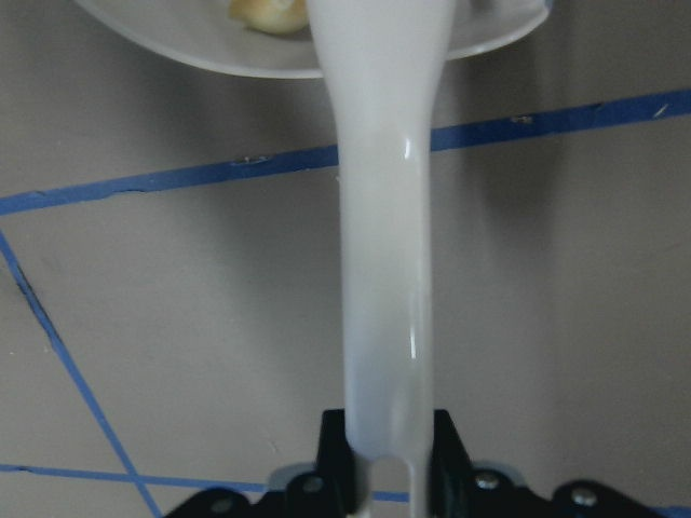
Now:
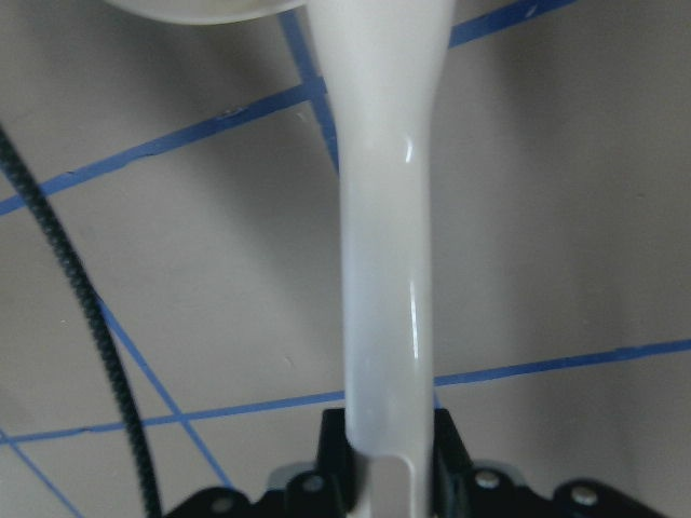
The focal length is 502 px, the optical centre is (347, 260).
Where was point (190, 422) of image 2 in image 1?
[147, 486]
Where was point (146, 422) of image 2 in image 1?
[94, 475]
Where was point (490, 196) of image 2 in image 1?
[558, 313]
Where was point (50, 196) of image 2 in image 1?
[11, 215]
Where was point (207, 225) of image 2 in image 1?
[199, 282]
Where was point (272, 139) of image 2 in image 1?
[296, 200]
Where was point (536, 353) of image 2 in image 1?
hidden
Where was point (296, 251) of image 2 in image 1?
[302, 331]
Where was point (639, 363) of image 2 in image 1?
out of view
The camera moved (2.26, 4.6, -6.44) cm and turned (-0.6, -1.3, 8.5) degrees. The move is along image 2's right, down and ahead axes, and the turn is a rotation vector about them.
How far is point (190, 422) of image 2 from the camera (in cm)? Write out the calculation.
In image 1: (147, 486)
Lens distortion: small
Without the rotation = (147, 486) rotated by (0.6, 1.3, -8.5) degrees = (196, 504)
Shift in y = 504 - 422 = 82 px
Pixels from centre = 504 - 260 = 244 px
Depth = (focal length · move down - pixels from centre · move ahead) / shift = (502 · 4.6 - 244 · (-6.44)) / 82 = (2309.2 - (-1571.36)) / 82 = 3880.56 / 82 = 47.3 cm
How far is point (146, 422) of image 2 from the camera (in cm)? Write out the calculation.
In image 1: (94, 475)
Lens distortion: small
Without the rotation = (94, 475) rotated by (0.6, 1.3, -8.5) degrees = (143, 500)
Shift in y = 500 - 422 = 78 px
Pixels from centre = 500 - 260 = 240 px
Depth = (focal length · move down - pixels from centre · move ahead) / shift = (502 · 4.6 - 240 · (-6.44)) / 78 = (2309.2 - (-1545.6)) / 78 = 3854.8 / 78 = 49.4 cm
